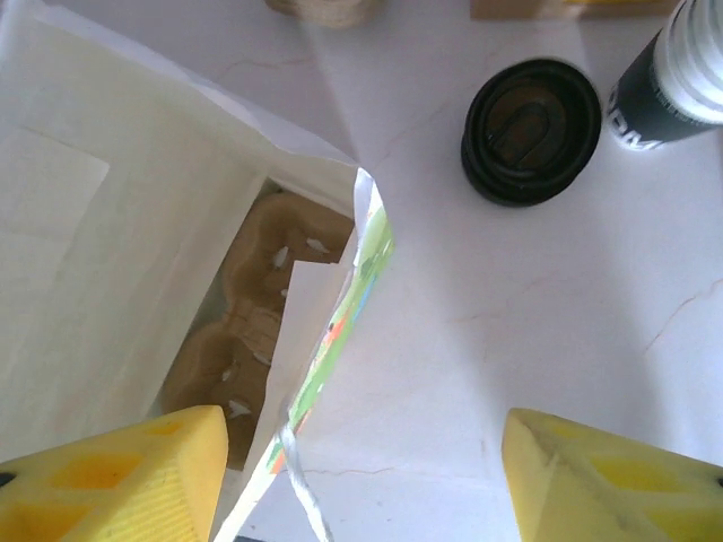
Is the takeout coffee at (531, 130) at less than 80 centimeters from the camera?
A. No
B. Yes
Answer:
B
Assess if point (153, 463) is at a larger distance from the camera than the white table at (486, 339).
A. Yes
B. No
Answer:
B
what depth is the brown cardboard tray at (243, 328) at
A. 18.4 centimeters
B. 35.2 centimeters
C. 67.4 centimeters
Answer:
B
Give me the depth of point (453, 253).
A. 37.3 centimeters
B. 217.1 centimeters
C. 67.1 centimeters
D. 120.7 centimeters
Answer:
A
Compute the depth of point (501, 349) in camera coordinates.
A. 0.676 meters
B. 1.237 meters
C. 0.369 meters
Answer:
C
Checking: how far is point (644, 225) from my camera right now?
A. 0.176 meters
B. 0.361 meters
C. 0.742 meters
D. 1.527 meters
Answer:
B
